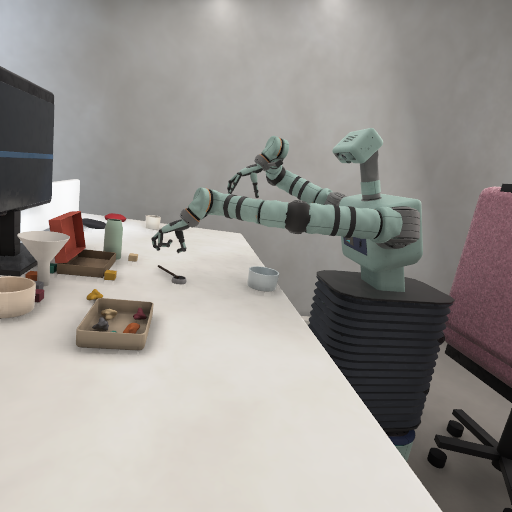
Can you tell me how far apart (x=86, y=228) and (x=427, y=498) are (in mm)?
1540

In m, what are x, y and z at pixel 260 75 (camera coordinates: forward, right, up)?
(2.212, 0.029, 1.149)

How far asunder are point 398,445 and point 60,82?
2.499 m

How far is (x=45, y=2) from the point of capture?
1.922 m

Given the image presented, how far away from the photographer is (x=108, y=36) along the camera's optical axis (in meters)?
2.014

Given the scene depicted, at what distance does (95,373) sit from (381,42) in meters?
2.596

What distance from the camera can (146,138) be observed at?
2.186m

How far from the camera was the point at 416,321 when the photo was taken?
3.922ft

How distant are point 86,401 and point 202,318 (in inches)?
14.10

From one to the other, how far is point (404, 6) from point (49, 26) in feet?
7.139

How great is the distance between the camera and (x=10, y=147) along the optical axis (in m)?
0.919

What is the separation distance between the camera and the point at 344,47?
226.0cm

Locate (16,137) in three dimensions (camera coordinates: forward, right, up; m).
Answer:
(0.944, -0.650, 0.322)

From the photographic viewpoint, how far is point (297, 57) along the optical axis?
7.299 feet

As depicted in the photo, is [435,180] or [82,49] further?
[435,180]

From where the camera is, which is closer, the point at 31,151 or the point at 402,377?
the point at 31,151

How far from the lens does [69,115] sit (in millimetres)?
2079

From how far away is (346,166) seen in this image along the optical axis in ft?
8.082

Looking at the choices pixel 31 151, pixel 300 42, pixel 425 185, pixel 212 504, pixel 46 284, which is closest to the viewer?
pixel 212 504

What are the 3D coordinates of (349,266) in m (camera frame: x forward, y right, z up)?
(2.667, 0.718, -0.081)

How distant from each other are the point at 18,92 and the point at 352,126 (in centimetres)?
201.7

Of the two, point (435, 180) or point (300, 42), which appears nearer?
point (300, 42)

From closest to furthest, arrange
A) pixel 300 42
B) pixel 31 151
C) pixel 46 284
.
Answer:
pixel 46 284 < pixel 31 151 < pixel 300 42
